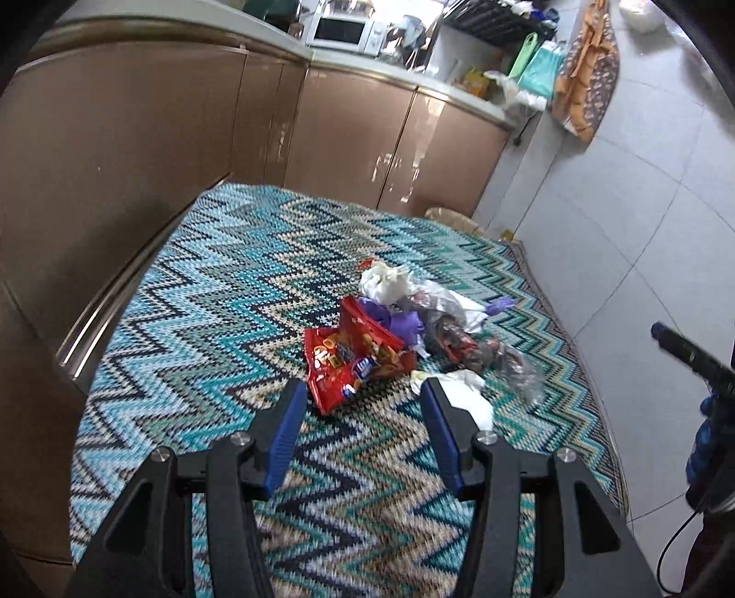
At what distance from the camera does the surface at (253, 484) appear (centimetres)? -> I'd estimate 6.1 cm.
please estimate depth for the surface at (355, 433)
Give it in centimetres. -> About 19.7 cm from the camera.
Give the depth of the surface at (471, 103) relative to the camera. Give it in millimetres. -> Somewhere near 868 mm.
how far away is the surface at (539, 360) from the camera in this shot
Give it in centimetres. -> The depth is 31.1 cm.
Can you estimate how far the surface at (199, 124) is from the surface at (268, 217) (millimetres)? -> Approximately 254 mm.
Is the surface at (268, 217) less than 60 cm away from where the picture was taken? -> Yes.
